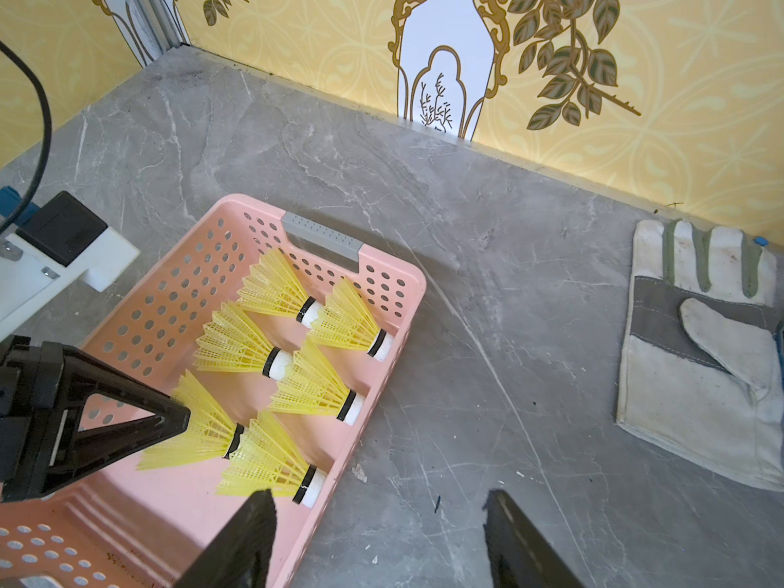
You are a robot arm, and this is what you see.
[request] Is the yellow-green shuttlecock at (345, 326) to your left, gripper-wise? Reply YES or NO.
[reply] YES
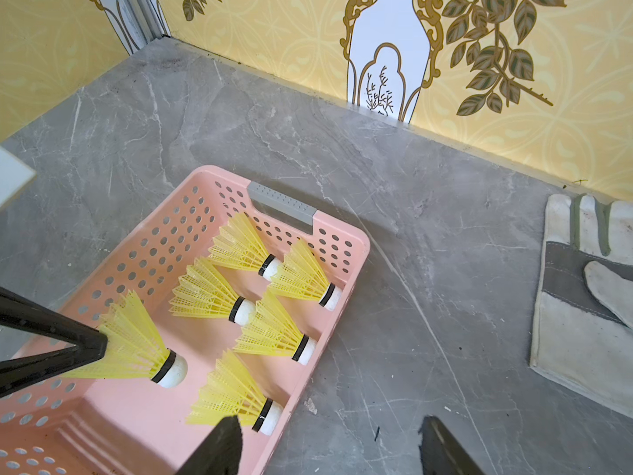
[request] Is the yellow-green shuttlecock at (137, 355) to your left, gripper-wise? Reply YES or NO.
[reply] YES
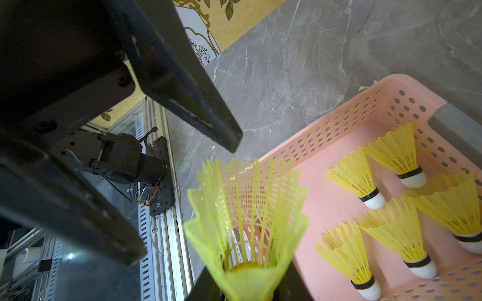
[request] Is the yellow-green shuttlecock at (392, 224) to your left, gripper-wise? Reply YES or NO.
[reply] NO
